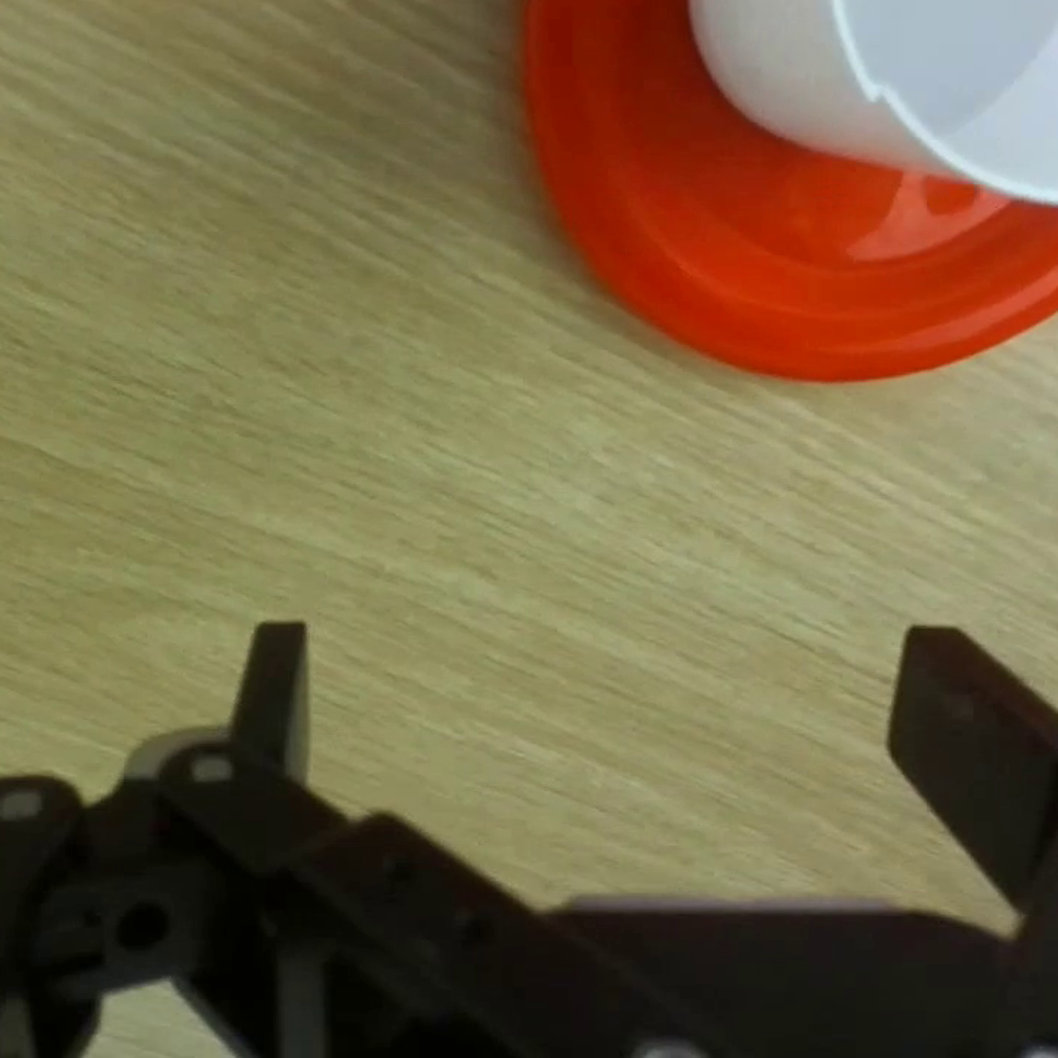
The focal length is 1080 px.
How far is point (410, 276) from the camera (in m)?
0.23
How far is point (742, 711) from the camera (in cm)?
26.5
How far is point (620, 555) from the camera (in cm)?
24.9
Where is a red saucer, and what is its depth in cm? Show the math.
Pixel: (830, 270)
Opposite edges: (526, 104), (1042, 318)
Apparent span = √((1042 - 526)² + (318 - 104)²) = 559 px
True span ≈ 11.4 cm
Depth = focal length · true span / apparent span = 1080 · 11.4 / 559 = 22.0 cm
